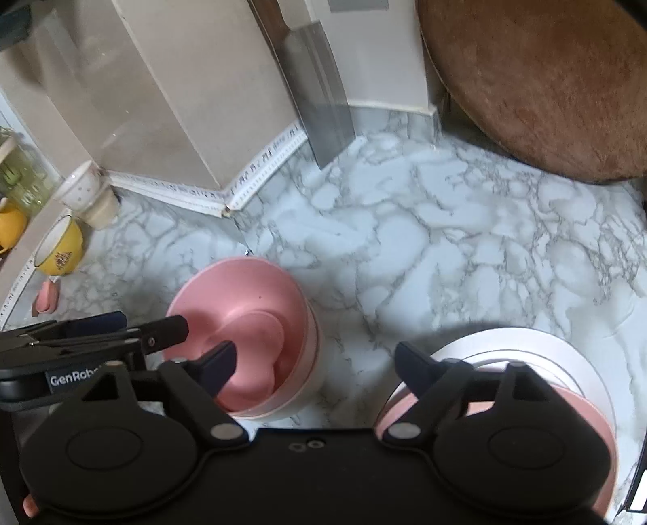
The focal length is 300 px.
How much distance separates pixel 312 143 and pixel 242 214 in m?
0.139

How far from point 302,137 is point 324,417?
32.8 cm

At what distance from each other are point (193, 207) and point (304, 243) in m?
0.145

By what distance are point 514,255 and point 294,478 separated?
11.96 inches

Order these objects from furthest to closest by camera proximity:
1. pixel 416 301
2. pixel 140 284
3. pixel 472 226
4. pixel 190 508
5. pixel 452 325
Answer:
pixel 140 284 > pixel 472 226 > pixel 416 301 > pixel 452 325 > pixel 190 508

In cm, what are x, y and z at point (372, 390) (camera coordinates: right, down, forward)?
(4.5, 9.5, 23.1)

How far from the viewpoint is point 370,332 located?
261 mm

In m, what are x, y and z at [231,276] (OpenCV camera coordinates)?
(-0.059, 0.001, 0.203)

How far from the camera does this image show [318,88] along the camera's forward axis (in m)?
0.336

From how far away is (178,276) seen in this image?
0.363 metres

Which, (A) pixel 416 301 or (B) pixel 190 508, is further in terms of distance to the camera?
(A) pixel 416 301

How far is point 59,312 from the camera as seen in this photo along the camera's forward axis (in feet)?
1.355

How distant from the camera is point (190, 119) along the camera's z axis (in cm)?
24.0

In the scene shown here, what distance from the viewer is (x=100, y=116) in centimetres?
30.0

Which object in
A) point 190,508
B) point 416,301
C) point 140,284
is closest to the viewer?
point 190,508

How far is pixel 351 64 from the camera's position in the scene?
339mm

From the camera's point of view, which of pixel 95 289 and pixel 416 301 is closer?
pixel 416 301

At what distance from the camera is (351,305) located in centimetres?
27.9

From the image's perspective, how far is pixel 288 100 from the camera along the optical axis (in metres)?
0.333

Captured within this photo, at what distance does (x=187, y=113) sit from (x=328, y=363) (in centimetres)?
26.3

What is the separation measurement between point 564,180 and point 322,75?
0.356m

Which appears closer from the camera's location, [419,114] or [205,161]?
[205,161]

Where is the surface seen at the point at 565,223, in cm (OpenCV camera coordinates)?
(29.1, -6.0, 26.0)
